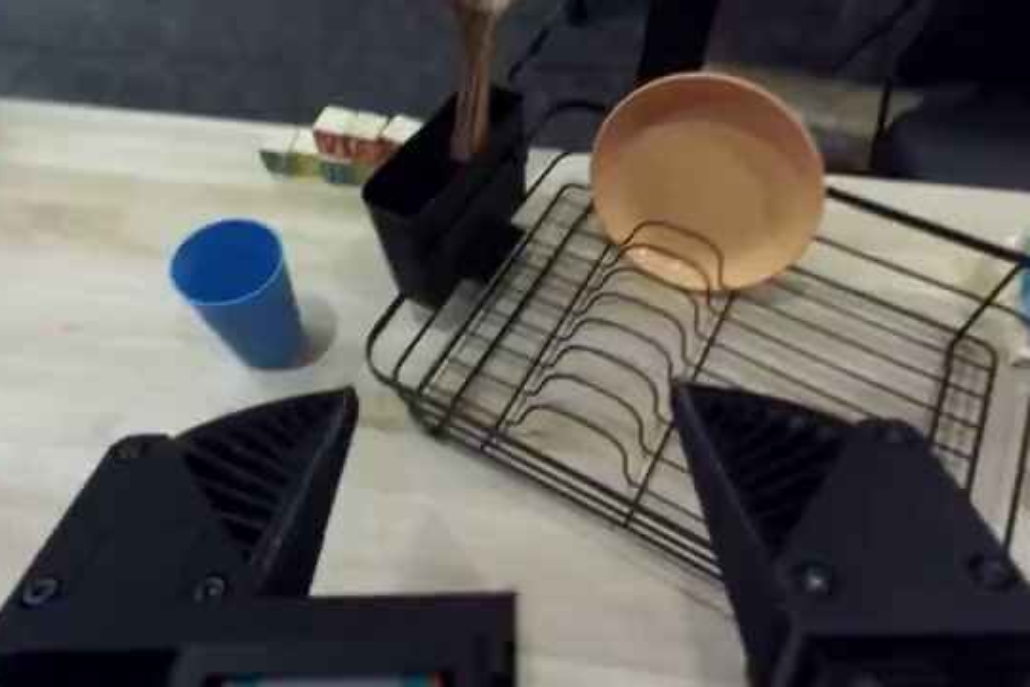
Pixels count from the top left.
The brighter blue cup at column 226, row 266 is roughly 6.1 cm across.
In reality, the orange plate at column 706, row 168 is 17.2 cm wide.
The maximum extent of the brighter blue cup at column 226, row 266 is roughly 11.3 cm.
